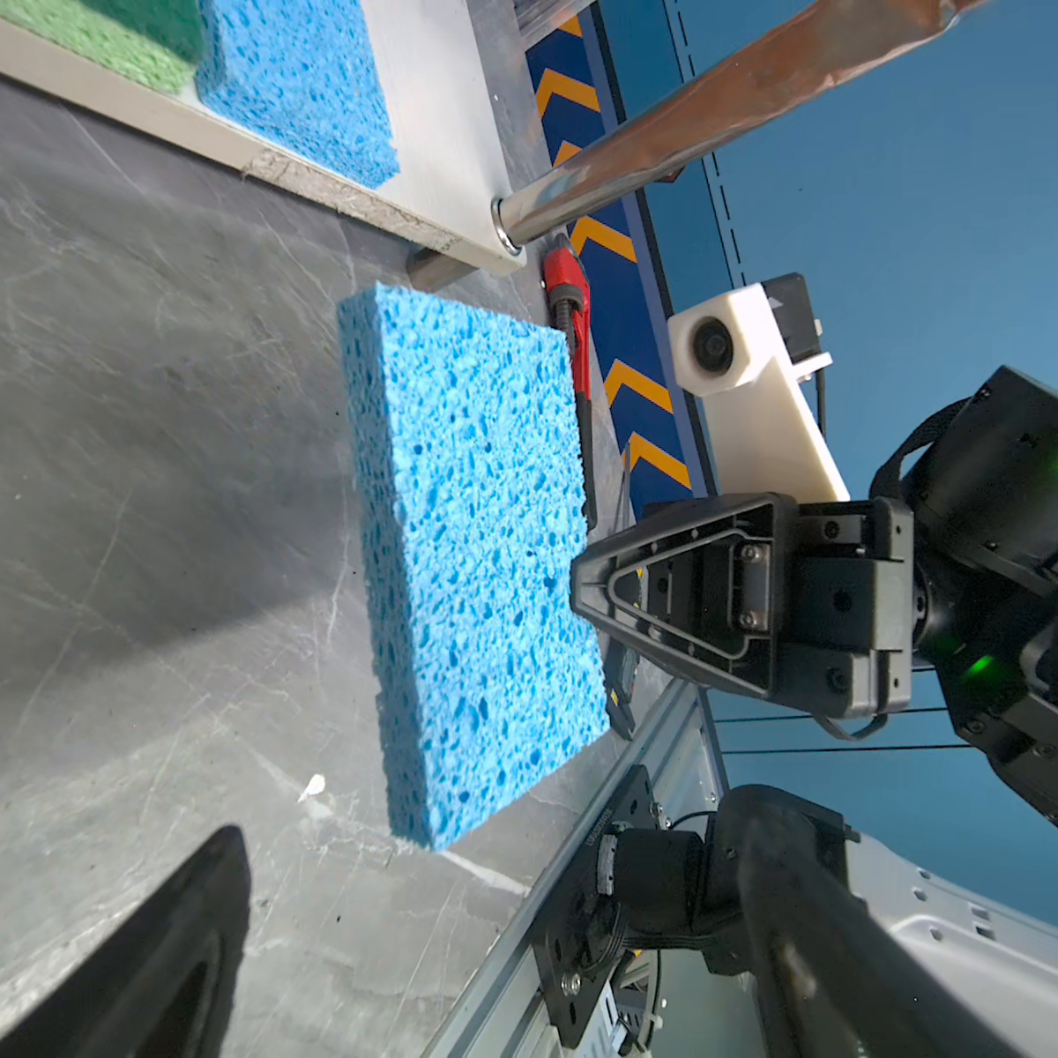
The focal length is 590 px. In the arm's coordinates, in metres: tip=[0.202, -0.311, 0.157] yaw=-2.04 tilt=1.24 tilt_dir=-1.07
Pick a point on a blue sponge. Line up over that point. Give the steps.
Blue sponge: pixel (487, 659)
Going straight down, the gripper lands at: (67, 837)
Offset right in the picture ≈ 0.039 m
Offset up in the picture ≈ 0.040 m
Picture right, in the arm's axes = (cos(yaw), sin(yaw)) = (cos(-2.04), sin(-2.04)) = (-0.452, -0.892)
Picture up, in the arm's axes = (-sin(yaw), cos(yaw)) = (0.892, -0.452)
Move = offset right × picture right + offset up × picture up = 0.039 × (-0.452, -0.892) + 0.040 × (0.892, -0.452) = (0.018, -0.053) m
Goal = tip + move = (0.202, -0.311) + (0.018, -0.053) = (0.220, -0.364) m
Length of the move = √(0.018² + (-0.053)²) = 0.056 m
Lined up to begin with (within 0.02 m)? 0.056 ≥ 0.02, so no
